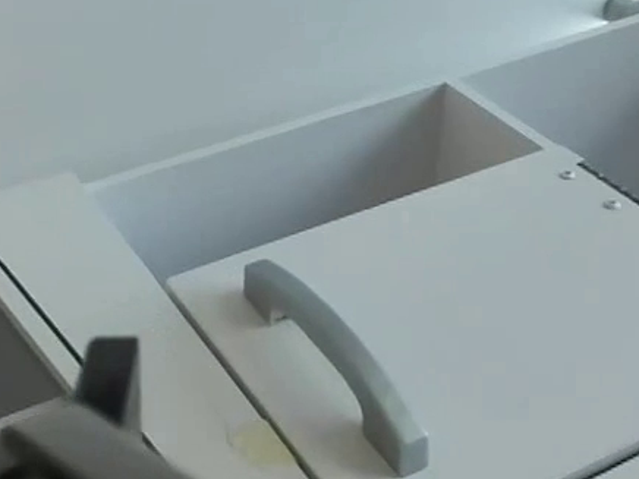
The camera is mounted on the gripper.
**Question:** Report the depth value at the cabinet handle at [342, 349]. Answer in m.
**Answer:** 0.422

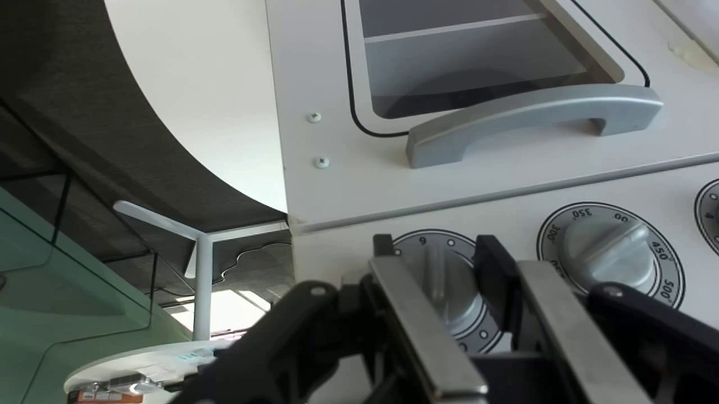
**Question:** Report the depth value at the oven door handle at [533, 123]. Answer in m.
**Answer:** 0.194

